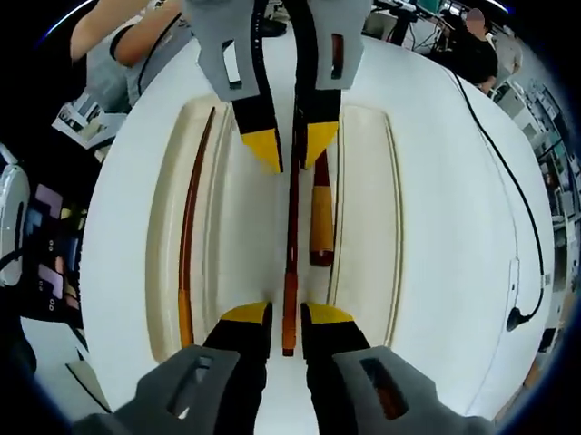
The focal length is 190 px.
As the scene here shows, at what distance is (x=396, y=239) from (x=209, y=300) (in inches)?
5.69

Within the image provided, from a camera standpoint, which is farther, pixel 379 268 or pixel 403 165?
pixel 403 165

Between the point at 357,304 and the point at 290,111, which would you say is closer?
the point at 357,304

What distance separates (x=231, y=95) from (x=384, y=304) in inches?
6.43

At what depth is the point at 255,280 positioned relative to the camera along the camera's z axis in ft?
0.404

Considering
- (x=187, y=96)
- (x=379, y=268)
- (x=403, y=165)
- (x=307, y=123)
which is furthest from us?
(x=187, y=96)

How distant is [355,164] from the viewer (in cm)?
14.5

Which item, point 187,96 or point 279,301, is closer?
point 279,301

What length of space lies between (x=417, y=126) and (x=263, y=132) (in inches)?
6.89

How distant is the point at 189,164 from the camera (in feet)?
0.482

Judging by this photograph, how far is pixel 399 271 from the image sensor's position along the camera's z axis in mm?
121

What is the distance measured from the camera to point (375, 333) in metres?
0.110

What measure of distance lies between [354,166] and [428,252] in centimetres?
9.5

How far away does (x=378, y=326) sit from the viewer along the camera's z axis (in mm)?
112

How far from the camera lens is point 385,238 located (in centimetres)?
12.9

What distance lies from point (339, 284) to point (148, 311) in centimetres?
14.1

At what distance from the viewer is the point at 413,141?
153mm

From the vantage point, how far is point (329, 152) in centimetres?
14.8

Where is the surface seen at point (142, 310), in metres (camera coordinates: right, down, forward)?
(-0.127, 0.082, 0.115)

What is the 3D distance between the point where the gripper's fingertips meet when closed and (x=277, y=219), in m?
0.057

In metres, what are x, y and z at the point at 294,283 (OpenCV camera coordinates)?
(0.004, 0.042, 0.115)

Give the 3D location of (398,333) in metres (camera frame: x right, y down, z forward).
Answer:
(0.084, 0.090, 0.109)

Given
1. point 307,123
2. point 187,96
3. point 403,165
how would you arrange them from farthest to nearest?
point 187,96, point 403,165, point 307,123

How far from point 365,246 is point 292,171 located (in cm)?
7.6

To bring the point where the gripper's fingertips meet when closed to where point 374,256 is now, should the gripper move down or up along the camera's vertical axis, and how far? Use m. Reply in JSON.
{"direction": "up", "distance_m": 0.027}

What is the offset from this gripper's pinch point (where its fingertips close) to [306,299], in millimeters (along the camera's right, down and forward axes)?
(0, 0, -9)

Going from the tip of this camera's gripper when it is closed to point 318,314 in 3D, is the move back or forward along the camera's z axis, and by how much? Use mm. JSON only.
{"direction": "back", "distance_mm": 42}
